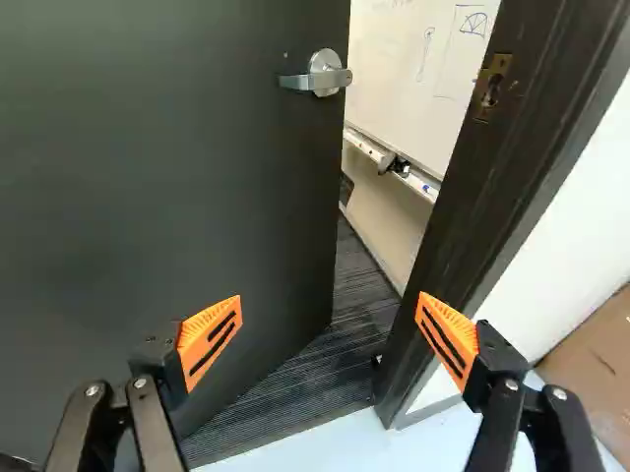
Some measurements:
Prompt: How far away does the surface at (263, 97) sit from the point where this was shot?
(a) 8.2cm
(b) 24.5cm
(c) 14.2cm
(d) 42.1cm
Response: d

Prompt: Can you tell how far the surface at (342, 20) is from the camera?
(a) 45.2cm
(b) 64.9cm
Response: a

Prompt: How far from the camera would you say the surface at (148, 45) is?
(a) 13.7cm
(b) 28.8cm
(c) 60.4cm
Response: b

Prompt: Tell me the distance between the surface at (314, 36) and the surface at (342, 20).
(a) 5.3cm
(b) 16.7cm
(c) 11.4cm
(d) 7.8cm
Response: d

Prompt: Identify whichever of the surface at (224, 30) and the surface at (314, 36) lies farther from the camera.
(a) the surface at (224, 30)
(b) the surface at (314, 36)
Response: b

Prompt: If I'm looking through this camera, how far away is the surface at (481, 171)?
(a) 30.8cm
(b) 95.4cm
(c) 54.2cm
(d) 17.5cm
Response: a

